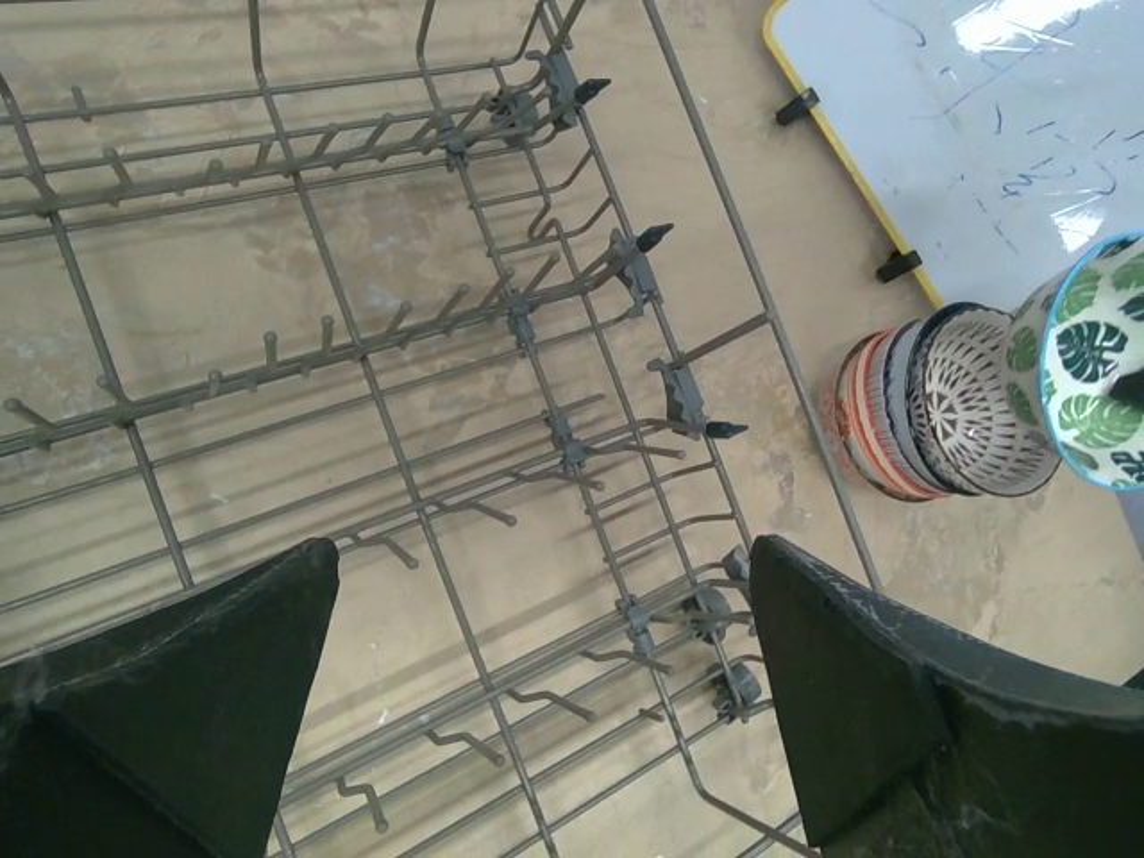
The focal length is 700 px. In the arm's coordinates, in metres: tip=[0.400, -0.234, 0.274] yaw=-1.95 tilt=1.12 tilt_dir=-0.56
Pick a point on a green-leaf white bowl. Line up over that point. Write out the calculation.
Green-leaf white bowl: pixel (1078, 329)
Spot straight below the gripper: (391, 591)
Gap right in the image ≈ 0.291 m
Gap up in the image ≈ 0.121 m
Image right, in the arm's axes = (cos(yaw), sin(yaw)) = (cos(-1.95), sin(-1.95)) = (-0.370, -0.929)
Image up, in the arm's axes = (-sin(yaw), cos(yaw)) = (0.929, -0.370)
Move = gap right × image right + gap up × image up = 0.291 × (-0.370, -0.929) + 0.121 × (0.929, -0.370) = (0.005, -0.315) m
Goal = tip + move = (0.400, -0.234) + (0.005, -0.315) = (0.405, -0.549) m
Length of the move = √(0.005² + (-0.315)²) = 0.315 m
Lined up before moving (within 0.02 m)? 0.315 ≥ 0.02, so no
